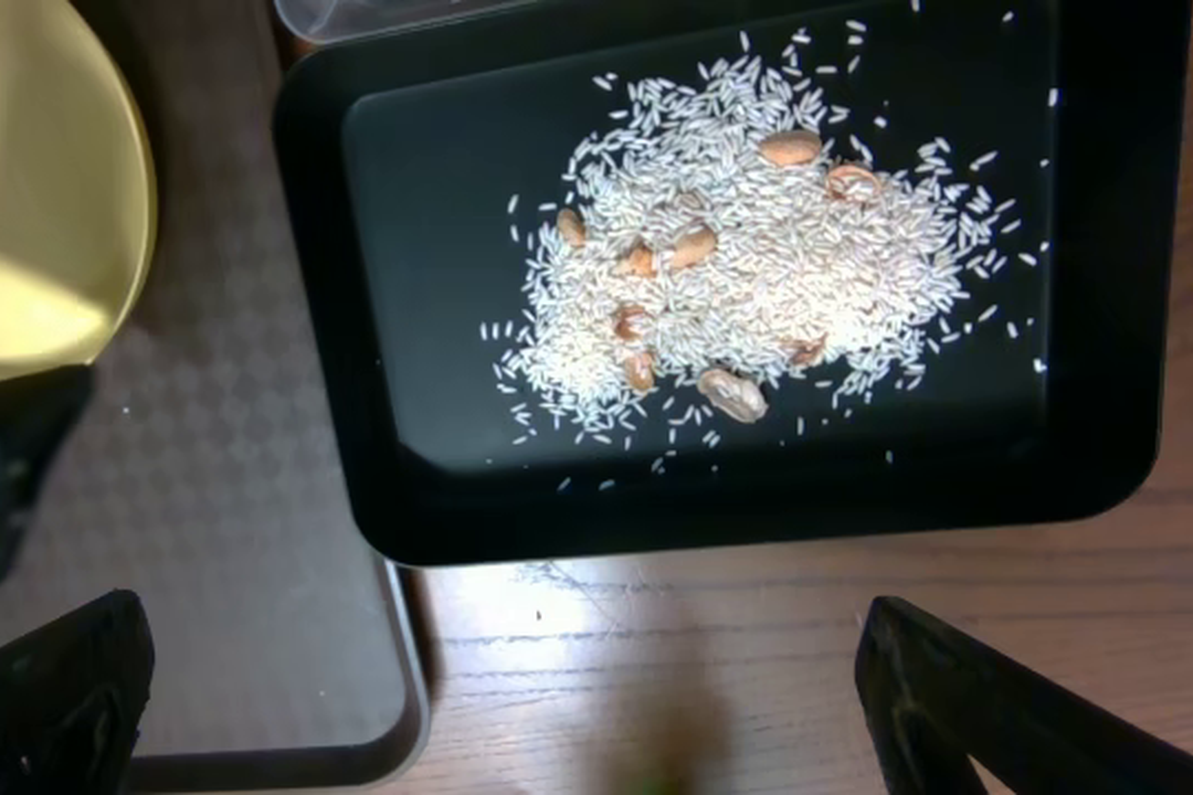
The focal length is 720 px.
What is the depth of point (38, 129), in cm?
28.9
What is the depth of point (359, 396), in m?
0.285
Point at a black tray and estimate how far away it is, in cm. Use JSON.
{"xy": [436, 118], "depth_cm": 26.7}
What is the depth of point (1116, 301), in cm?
23.3
